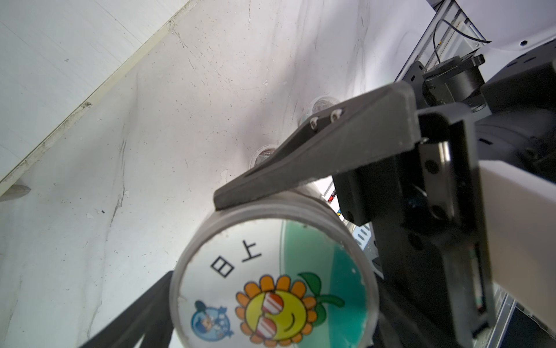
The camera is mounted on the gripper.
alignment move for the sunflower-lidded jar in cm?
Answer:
0.1 centimetres right / 1.8 centimetres up
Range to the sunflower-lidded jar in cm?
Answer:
about 7.5 centimetres
